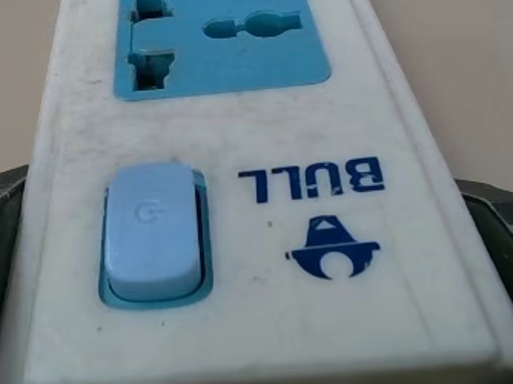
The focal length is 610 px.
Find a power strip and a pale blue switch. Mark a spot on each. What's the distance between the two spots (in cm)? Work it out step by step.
Power strip: at (252, 260), depth ≈ 6.7 cm
Pale blue switch: at (152, 258), depth ≈ 6.6 cm
Difference across the image ≈ 1.1 cm
Depth difference = 6.7 - 6.6 = 0.1 cm
Distance = √(difference across the image² + depth difference²) = √(1.1² + 0.1²) = 1.1 cm
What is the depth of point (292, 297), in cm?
6.4
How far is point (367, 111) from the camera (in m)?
0.08
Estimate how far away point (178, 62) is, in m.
0.09
